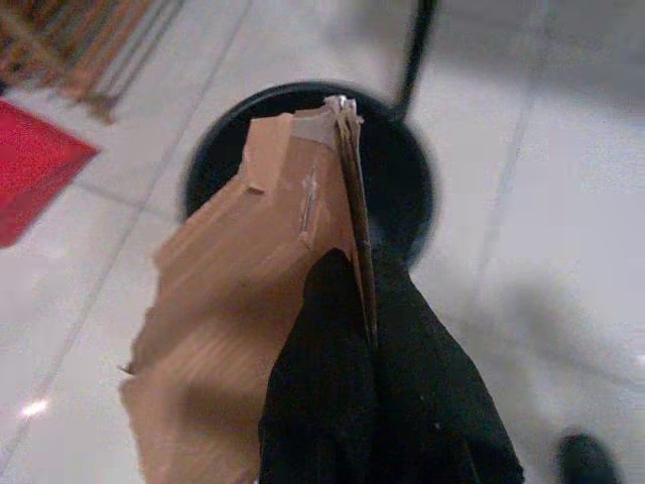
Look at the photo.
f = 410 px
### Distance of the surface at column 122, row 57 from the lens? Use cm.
Its depth is about 71.3cm.

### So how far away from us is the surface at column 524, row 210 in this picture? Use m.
Roughly 0.616m from the viewpoint.

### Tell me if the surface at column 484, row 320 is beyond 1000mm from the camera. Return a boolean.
false

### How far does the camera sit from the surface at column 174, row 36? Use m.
0.724m from the camera.

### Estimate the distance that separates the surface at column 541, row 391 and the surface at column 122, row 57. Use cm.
Looks like 84.3cm.

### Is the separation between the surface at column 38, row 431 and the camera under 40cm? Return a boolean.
false

